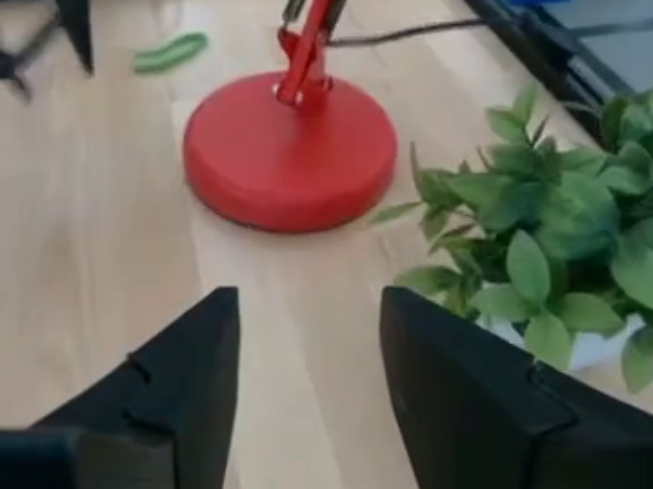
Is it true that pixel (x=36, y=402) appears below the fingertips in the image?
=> Yes.
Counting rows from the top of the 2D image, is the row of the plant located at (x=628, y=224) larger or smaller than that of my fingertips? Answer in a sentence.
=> The row number is smaller for the plant located at (x=628, y=224).
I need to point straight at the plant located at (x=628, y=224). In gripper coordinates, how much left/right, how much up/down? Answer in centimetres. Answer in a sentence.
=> The in-plane displacement from the gripper axis to the plant located at (x=628, y=224) amounts to 12.3 cm to the right and 2.2 cm down.
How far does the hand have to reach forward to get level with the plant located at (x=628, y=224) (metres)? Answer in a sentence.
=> Counting only the direction the gripper points, the plant located at (x=628, y=224) is ahead of the jaw tips by 0.095 m.
